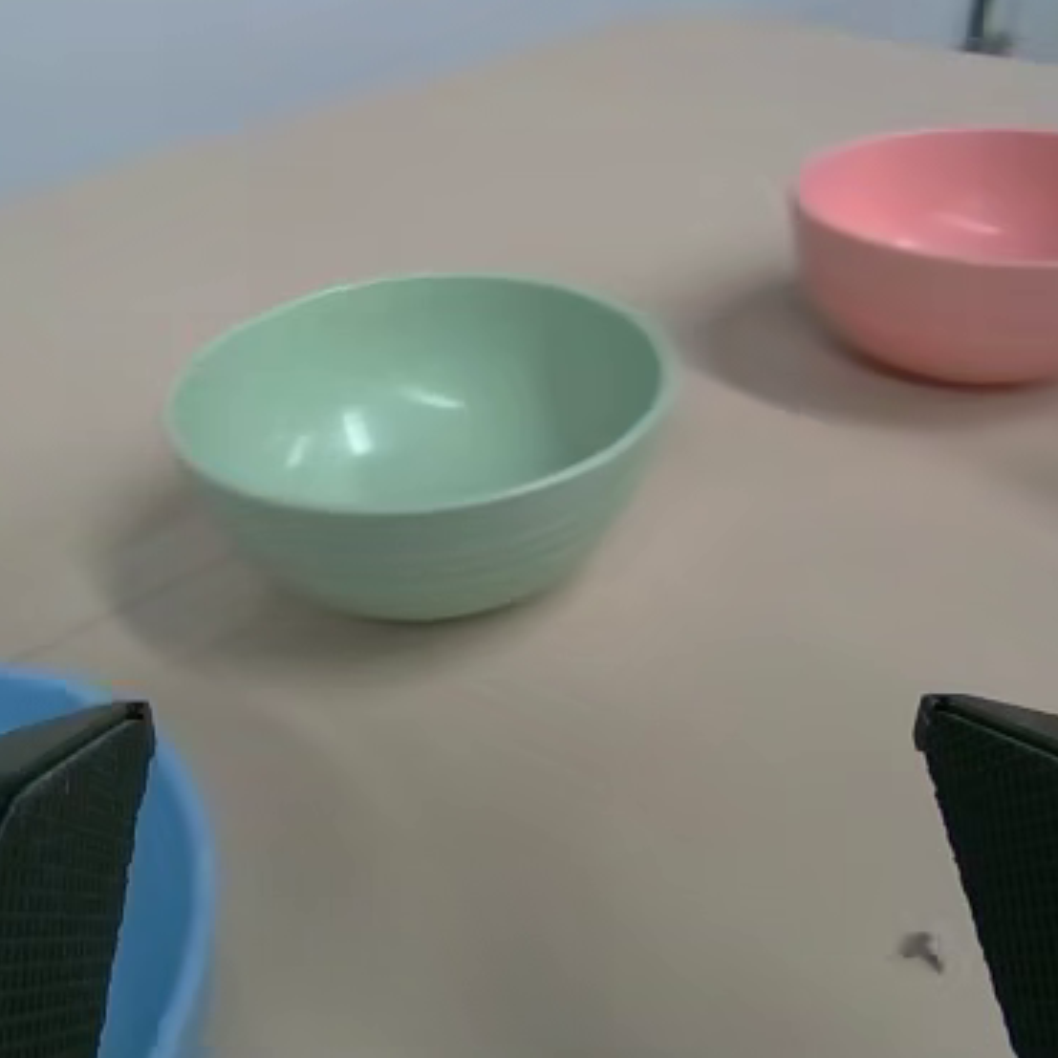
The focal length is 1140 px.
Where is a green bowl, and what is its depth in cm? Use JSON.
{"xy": [417, 445], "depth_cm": 35.6}
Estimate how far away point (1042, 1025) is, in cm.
8.3
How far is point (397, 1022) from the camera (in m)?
0.216
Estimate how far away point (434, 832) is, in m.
0.253
